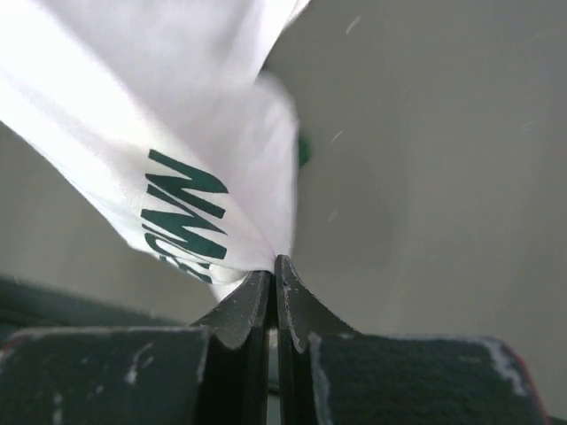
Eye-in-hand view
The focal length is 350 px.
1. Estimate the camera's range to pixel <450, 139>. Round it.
0.31 m
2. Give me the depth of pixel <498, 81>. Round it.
0.31 m
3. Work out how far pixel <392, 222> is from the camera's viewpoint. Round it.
0.31 m
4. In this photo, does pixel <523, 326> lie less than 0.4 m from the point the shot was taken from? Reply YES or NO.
YES
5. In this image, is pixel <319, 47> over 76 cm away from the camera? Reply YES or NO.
NO
